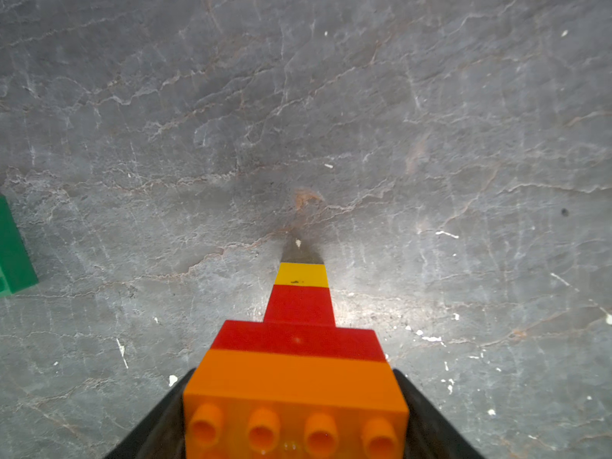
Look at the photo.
How far away does the point at (443, 96) sit from the point where this was shot?
(A) 2 in
(B) 4 in
(C) 6 in

C

Looking at this photo, what's the depth of the orange brick at (295, 430)?
(A) 2 in
(B) 3 in

B

Is the point at (404, 331) out past 15 in from the camera?
(A) Yes
(B) No

B

Guess how far the point at (161, 210) is from the lens.
(A) 7 in
(B) 2 in
(C) 4 in
(D) 12 in

A

